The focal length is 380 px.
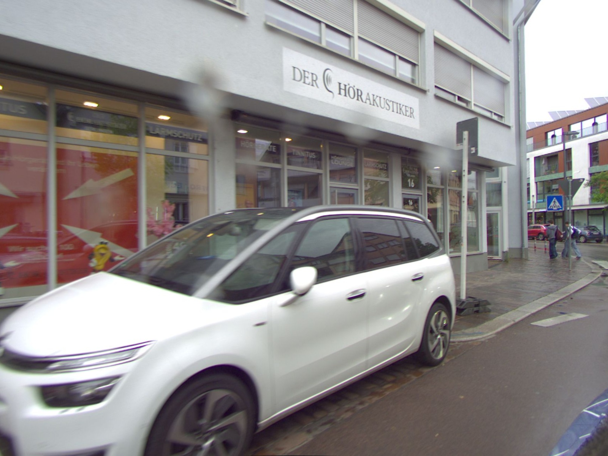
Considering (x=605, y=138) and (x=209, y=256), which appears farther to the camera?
(x=605, y=138)

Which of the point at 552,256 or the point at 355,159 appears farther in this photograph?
the point at 552,256

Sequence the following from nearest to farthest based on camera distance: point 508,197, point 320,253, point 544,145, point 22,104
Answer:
point 320,253, point 22,104, point 508,197, point 544,145

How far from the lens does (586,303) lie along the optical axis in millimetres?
7532

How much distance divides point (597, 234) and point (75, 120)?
38.3m

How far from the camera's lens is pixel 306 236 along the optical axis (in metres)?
2.81

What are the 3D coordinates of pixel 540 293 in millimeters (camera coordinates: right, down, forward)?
(5156, 1374, 8436)

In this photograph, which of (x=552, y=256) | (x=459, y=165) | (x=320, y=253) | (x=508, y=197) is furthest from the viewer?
(x=552, y=256)

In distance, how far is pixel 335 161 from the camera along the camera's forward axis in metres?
8.37

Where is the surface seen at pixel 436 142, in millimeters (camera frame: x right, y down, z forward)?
(3178, -1981, 9157)

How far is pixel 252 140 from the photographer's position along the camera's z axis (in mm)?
8161

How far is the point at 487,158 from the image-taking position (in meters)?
11.4

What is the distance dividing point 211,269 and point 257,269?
51cm

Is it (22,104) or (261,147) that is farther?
(261,147)

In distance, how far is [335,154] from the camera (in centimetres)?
833

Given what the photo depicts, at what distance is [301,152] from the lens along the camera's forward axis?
25.2ft

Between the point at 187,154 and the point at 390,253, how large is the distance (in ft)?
12.6

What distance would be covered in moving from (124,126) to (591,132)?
4534 cm

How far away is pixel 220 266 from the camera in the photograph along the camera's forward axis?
3973 millimetres

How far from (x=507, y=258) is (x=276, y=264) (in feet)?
50.9

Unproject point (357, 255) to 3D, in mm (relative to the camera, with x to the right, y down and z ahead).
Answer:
(447, 223, 3174)

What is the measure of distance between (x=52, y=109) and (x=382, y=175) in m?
6.97

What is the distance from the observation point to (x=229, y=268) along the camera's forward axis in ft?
13.5
